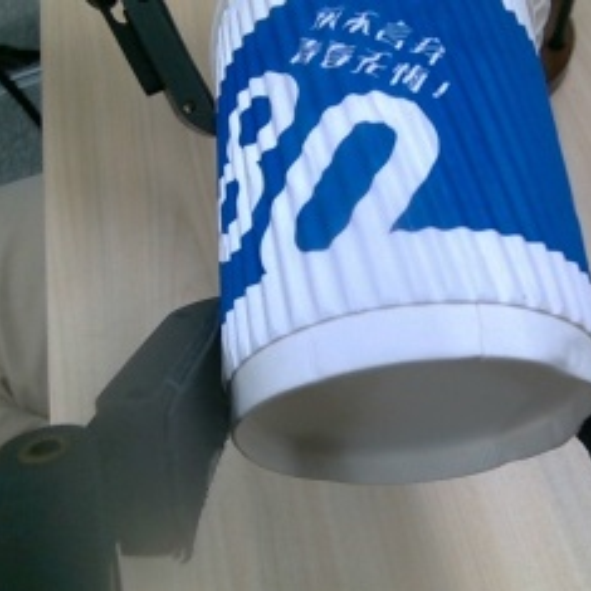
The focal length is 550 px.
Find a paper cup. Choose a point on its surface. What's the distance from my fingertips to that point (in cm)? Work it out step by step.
Where the fingertips would meet: pixel (391, 332), depth ≈ 11.2 cm
Paper cup: pixel (413, 330), depth ≈ 6.2 cm
Ahead = object depth − fingertip depth = 6.2 − 11.2 = -5.0 cm
Right of the fingertips ≈ -0.1 cm
Down from the fingertips ≈ -0.3 cm
Distance = √(ahead² + right² + down²) = √((-5.0)² + (-0.1)² + (-0.3)²) = 5.0 cm
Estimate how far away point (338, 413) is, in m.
0.075
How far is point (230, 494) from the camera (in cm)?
21.5
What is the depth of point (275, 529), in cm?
20.8
